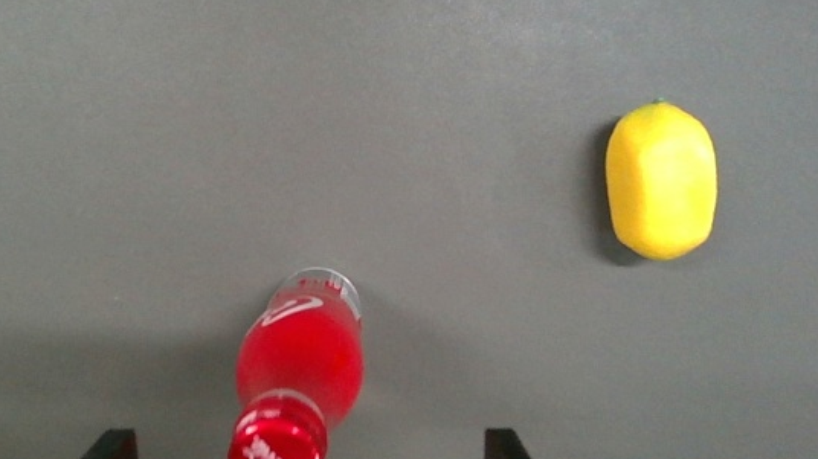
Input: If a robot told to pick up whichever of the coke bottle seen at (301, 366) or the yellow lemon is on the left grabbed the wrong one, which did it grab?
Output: The yellow lemon.
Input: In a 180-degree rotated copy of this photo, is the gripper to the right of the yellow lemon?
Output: Yes.
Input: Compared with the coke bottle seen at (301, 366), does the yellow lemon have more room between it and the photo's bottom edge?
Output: Yes.
